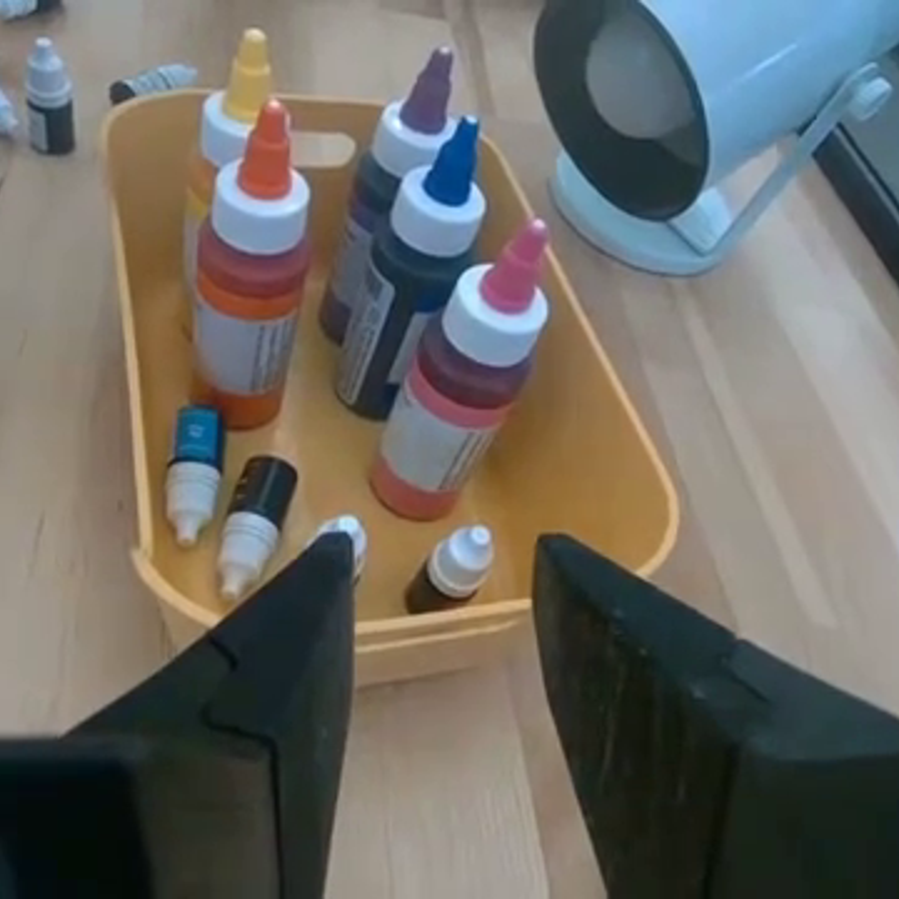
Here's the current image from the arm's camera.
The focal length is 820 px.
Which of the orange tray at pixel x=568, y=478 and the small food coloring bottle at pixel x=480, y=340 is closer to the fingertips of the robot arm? The small food coloring bottle.
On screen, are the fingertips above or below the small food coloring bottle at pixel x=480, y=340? Below.
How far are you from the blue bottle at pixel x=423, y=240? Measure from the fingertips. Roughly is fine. 7 in.
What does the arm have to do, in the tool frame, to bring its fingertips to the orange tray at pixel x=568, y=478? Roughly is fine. Right: 2 in; down: 2 in; forward: 6 in.
